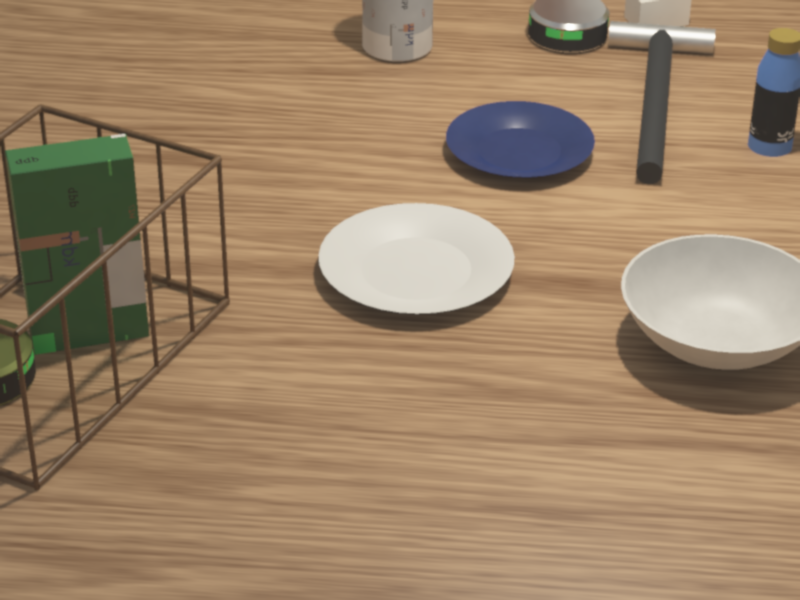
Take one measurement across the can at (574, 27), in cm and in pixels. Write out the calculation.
Real span ≈ 8.3 cm
Edges: (528, 27), (607, 27)
Apparent span = 607 - 528 = 79 px
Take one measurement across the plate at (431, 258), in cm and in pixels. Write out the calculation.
Real span ≈ 16.9 cm
Edges: (319, 258), (513, 258)
Apparent span = 513 - 319 = 194 px
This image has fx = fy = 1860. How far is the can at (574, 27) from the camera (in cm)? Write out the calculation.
Distance from the camera = focal length × real span / apparent span = 1860 × 8.3 / 79 = 195.4 cm
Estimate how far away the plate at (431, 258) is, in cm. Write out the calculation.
Distance from the camera = focal length × real span / apparent span = 1860 × 16.9 / 194 = 162.0 cm
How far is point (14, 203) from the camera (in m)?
1.445
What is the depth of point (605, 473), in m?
1.416
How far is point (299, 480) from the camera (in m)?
1.407
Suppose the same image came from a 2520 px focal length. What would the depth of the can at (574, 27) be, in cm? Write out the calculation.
Distance from the camera = focal length × real span / apparent span = 2520 × 8.3 / 79 = 264.8 cm
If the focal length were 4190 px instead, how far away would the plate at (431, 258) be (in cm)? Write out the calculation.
Distance from the camera = focal length × real span / apparent span = 4190 × 16.9 / 194 = 365.0 cm
